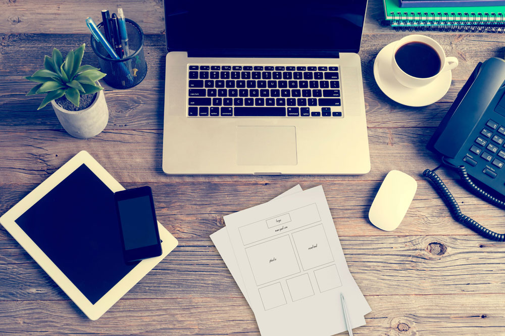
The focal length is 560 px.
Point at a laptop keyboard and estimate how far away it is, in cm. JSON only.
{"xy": [264, 92], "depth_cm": 98.5}
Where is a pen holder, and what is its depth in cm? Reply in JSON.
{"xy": [126, 64], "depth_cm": 95.1}
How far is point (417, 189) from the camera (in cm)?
97.3
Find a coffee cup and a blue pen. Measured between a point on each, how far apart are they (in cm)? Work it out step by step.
Coffee cup: at (419, 60), depth ≈ 97.7 cm
Blue pen: at (105, 43), depth ≈ 90.3 cm
Offset across the image ≈ 53.1 cm
Depth offset = 97.7 - 90.3 = 7.4 cm
Distance = sqrt(offset across the image^2 + depth offset^2) = sqrt(53.1^2 + 7.4^2) = 53.6 cm
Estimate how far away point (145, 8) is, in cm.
105.4
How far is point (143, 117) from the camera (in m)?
0.995
